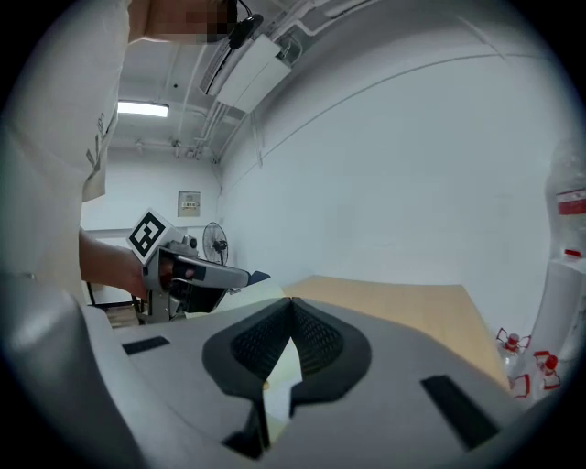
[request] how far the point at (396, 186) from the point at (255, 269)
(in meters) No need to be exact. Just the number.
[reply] 1.80
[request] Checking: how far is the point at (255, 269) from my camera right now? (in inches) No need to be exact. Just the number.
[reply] 72
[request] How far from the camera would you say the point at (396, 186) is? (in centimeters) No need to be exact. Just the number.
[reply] 68
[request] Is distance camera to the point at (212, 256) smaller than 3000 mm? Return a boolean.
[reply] True
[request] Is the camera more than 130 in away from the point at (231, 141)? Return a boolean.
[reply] False
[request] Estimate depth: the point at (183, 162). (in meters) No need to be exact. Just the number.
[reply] 2.32
